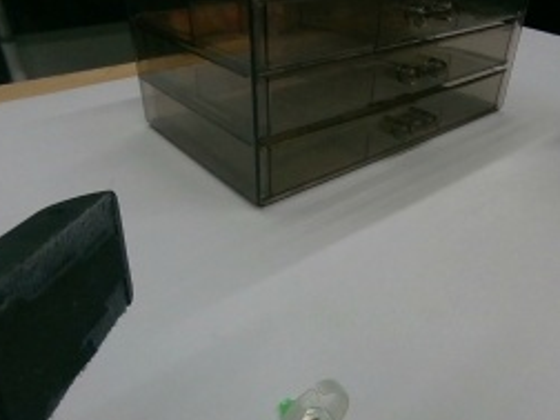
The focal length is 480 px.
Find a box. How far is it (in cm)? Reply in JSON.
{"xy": [312, 65], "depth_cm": 22.9}
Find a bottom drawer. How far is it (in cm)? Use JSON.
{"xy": [312, 156], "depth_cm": 25.8}
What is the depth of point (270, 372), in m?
0.166
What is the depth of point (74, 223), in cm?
7.2
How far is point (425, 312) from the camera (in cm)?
19.4
